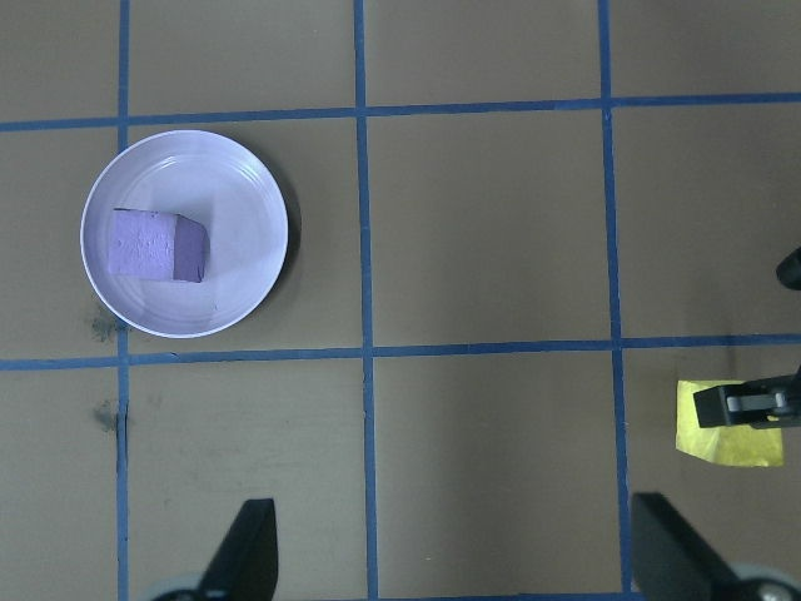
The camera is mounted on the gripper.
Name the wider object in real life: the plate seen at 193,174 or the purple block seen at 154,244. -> the plate
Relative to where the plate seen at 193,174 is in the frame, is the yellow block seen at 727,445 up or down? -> down
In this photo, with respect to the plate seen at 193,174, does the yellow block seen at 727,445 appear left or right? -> right
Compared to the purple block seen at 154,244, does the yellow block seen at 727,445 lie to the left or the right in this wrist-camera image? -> right
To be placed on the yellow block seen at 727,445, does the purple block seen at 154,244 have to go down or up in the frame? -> down
